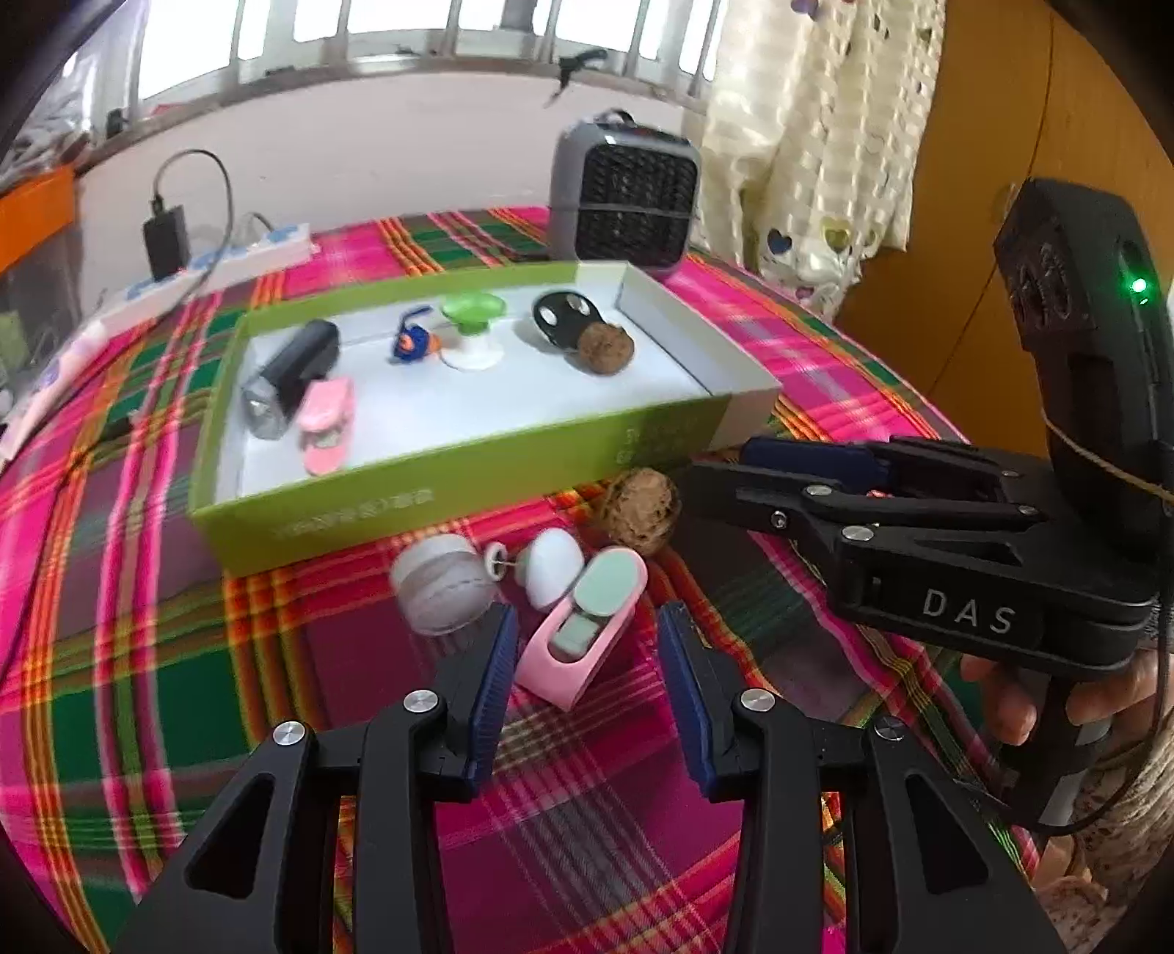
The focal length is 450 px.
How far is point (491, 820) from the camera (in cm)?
9.4
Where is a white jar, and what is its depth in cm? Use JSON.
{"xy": [441, 591], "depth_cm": 11.2}
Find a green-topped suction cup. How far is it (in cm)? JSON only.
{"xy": [471, 325], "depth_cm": 19.9}
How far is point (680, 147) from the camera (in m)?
0.25
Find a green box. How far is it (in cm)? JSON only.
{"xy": [441, 489], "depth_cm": 13.9}
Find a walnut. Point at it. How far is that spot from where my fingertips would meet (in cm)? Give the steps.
Where the fingertips would meet: pixel (586, 617), depth ≈ 13.1 cm
Walnut: pixel (606, 349), depth ≈ 21.5 cm
Ahead = object depth - fingertip depth = 21.5 - 13.1 = 8.4 cm
Right of the fingertips ≈ 1.0 cm
Down from the fingertips ≈ -10.9 cm
Distance = √(ahead² + right² + down²) = √(8.4² + 1.0² + (-10.9)²) = 13.8 cm
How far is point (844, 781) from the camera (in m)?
0.06
